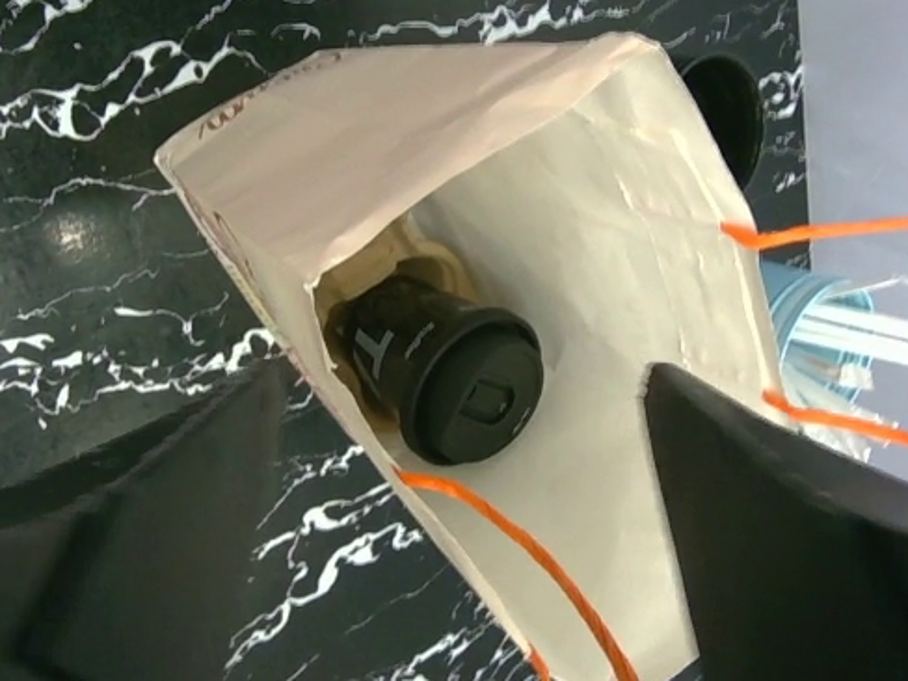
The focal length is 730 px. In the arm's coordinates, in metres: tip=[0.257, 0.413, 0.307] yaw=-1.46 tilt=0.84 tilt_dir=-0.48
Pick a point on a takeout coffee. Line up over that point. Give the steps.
Takeout coffee: pixel (456, 376)
Spot straight below the gripper: (176, 218)
Offset right in the picture ~ 0.099 m
Offset up in the picture ~ -0.071 m
Picture right, in the arm's axes = (cos(yaw), sin(yaw)) = (cos(-1.46), sin(-1.46)) = (0.111, -0.994)
Picture up, in the arm's axes = (-sin(yaw), cos(yaw)) = (0.994, 0.111)
Move = offset right * picture right + offset up * picture up = 0.099 * (0.111, -0.994) + (-0.071) * (0.994, 0.111) = (-0.060, -0.106) m
Goal = tip + move = (0.257, 0.413) + (-0.060, -0.106) = (0.197, 0.307) m
Length of the move = sqrt((-0.060)**2 + (-0.106)**2) = 0.122 m
Already lined up (within 0.02 m)? 0.122 >= 0.02, so no
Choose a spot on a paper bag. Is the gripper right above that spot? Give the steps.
Paper bag: pixel (609, 283)
Spot straight below the gripper: (176, 218)
Offset right in the picture ~ 0.141 m
Offset up in the picture ~ -0.020 m
Picture right, in the arm's axes = (cos(yaw), sin(yaw)) = (cos(-1.46), sin(-1.46)) = (0.111, -0.994)
Picture up, in the arm's axes = (-sin(yaw), cos(yaw)) = (0.994, 0.111)
Move = offset right * picture right + offset up * picture up = 0.141 * (0.111, -0.994) + (-0.020) * (0.994, 0.111) = (-0.004, -0.142) m
Goal = tip + move = (0.257, 0.413) + (-0.004, -0.142) = (0.253, 0.271) m
Length of the move = sqrt((-0.004)**2 + (-0.142)**2) = 0.142 m
Lined up (within 0.02 m)? 0.142 >= 0.02, so no
